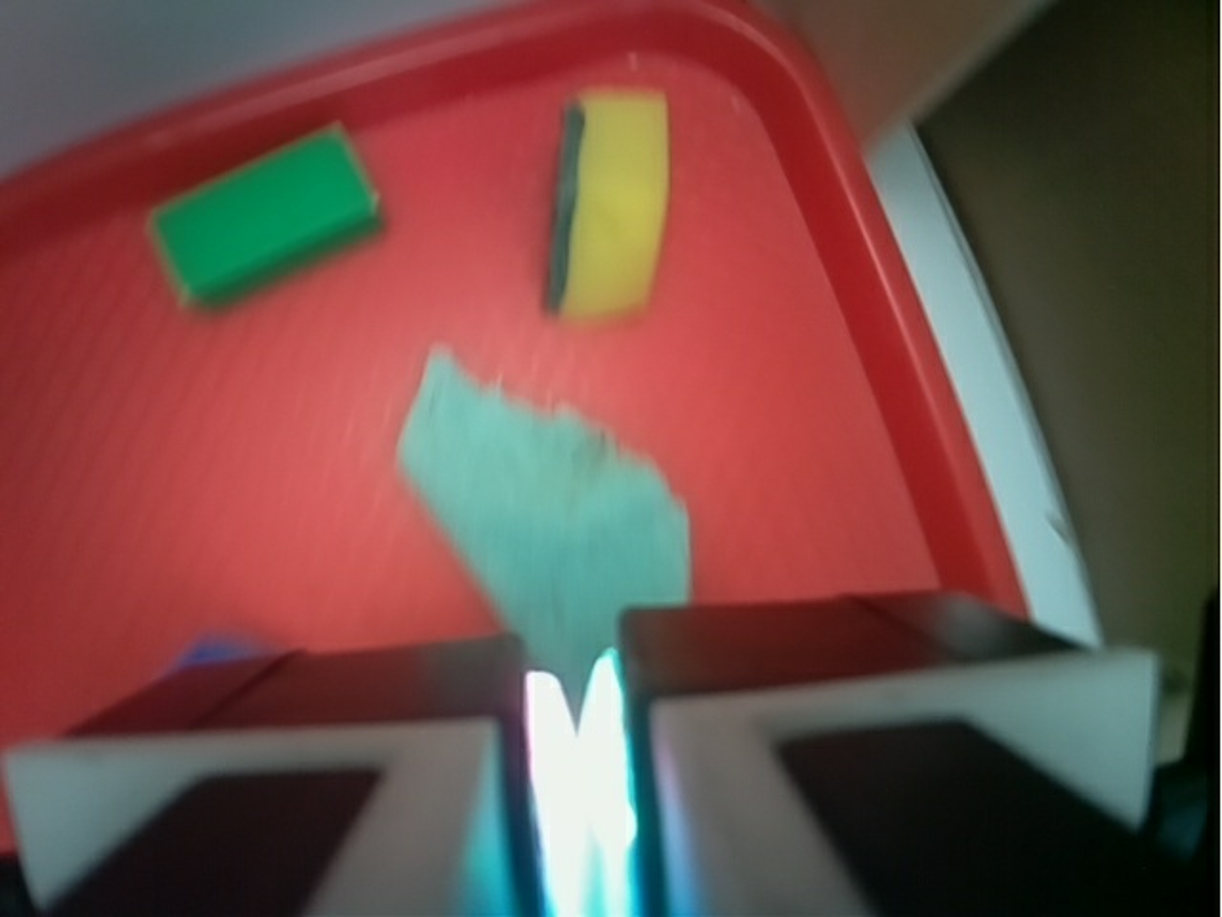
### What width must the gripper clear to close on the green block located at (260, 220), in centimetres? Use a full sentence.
The green block located at (260, 220) measures 3.1 centimetres across.

